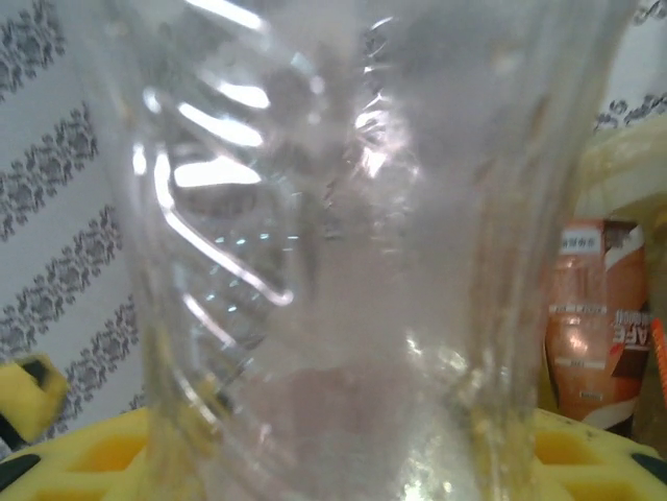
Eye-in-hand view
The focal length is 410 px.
Query: distance camera pixel (643, 336)
Answer in centimetres. Return JSON.
Result: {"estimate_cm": 22.5}
Query: distance camera pixel (62, 164)
Answer in centimetres. Return JSON.
Result: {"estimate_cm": 65.7}
Query: distance camera pixel (91, 404)
Answer in centimetres. Return JSON.
Result: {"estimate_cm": 71.8}
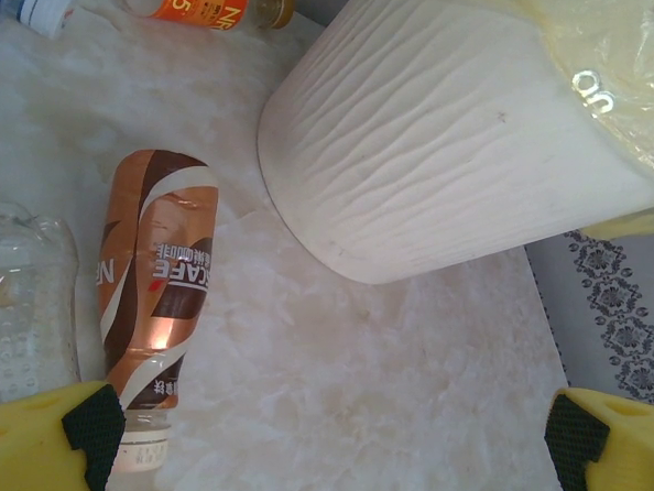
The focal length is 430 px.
Query: distance camera pixel (524, 270)
Answer in centimetres. Return JSON.
Result: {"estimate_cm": 63.3}
Query: distance camera pixel (457, 469)
Answer in centimetres. Return JSON.
Result: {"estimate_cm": 39.0}
Query: distance camera pixel (164, 167)
Answer in centimetres. Return JSON.
Result: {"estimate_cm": 23.4}
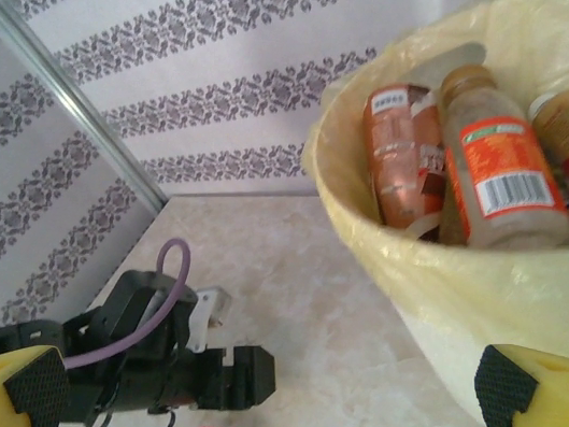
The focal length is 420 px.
Query: distance camera pixel (79, 232)
Answer in centimetres. Return JSON.
Result: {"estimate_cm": 85.2}
Query: distance camera pixel (247, 341)
Answer in centimetres. Return JSON.
Result: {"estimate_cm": 58.9}
Query: distance camera pixel (398, 198)
Answer in centimetres. Return JSON.
Result: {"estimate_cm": 30.9}
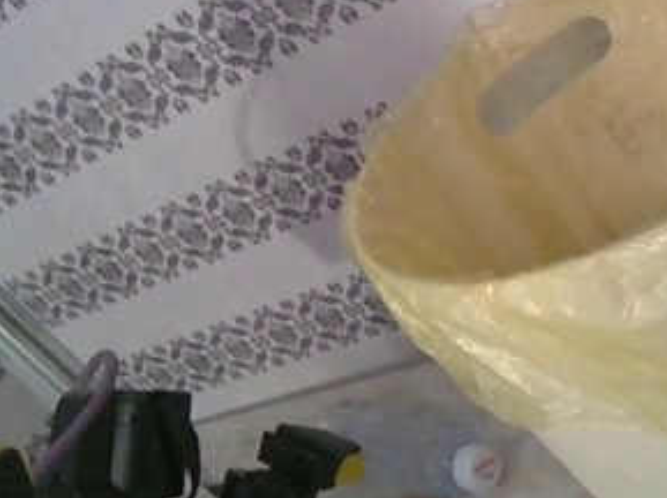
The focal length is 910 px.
Query: distance camera pixel (174, 342)
Answer in centimetres. Return JSON.
Result: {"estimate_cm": 95.9}
Query: distance camera pixel (621, 167)
Answer in centimetres. Return JSON.
Result: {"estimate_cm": 49.8}
Query: distance camera pixel (252, 72)
Answer in centimetres. Return JSON.
Result: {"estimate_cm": 70.3}
